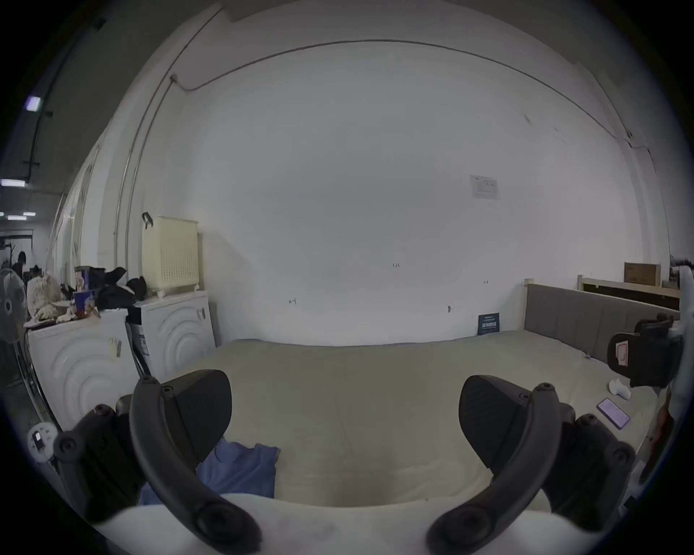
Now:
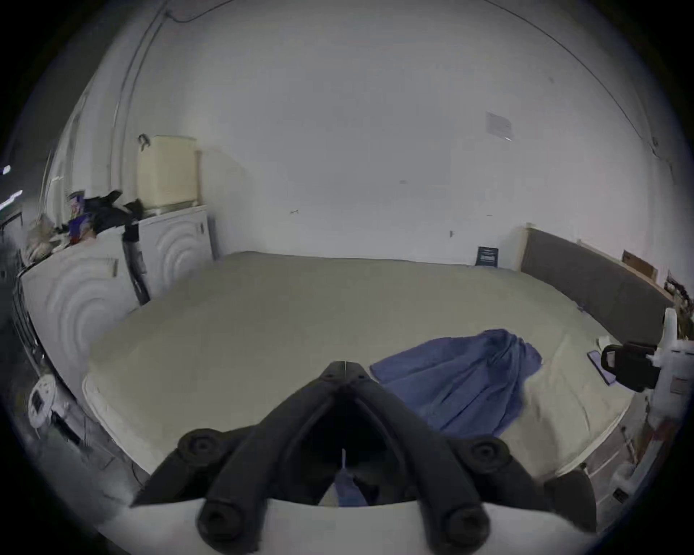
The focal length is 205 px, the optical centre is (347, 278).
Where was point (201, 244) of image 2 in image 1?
[202, 331]
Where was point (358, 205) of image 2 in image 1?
[353, 293]
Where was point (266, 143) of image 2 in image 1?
[262, 232]
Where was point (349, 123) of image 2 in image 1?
[339, 210]
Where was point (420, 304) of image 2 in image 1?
[417, 397]
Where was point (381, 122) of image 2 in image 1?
[370, 206]
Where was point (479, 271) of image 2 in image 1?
[481, 343]
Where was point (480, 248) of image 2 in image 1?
[481, 317]
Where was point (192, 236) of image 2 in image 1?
[193, 322]
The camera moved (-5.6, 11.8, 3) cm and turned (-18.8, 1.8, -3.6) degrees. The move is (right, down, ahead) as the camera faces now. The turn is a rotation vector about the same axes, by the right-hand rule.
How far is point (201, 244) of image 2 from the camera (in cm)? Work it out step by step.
In image 1: (202, 331)
Lens distortion: too large to triangulate
Estimated depth ~ 106.0 cm
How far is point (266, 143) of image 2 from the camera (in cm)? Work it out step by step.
In image 1: (262, 232)
Lens distortion: too large to triangulate
Estimated depth ~ 102.2 cm
